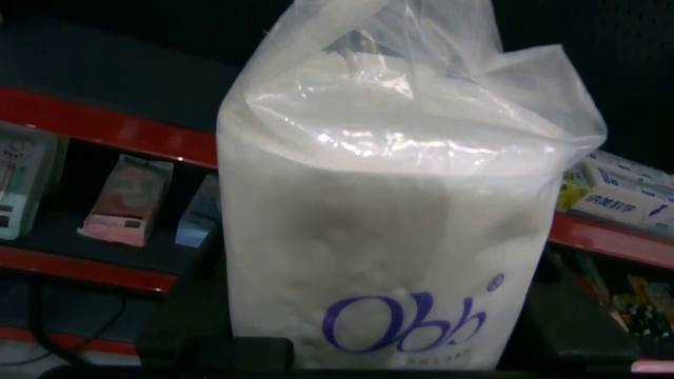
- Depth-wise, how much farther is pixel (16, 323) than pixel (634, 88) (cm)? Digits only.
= 21.9
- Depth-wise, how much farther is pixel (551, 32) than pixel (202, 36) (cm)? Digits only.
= 8.3
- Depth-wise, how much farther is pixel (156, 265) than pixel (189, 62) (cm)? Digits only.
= 23.3
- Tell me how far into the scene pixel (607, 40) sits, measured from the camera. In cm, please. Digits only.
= 58.2
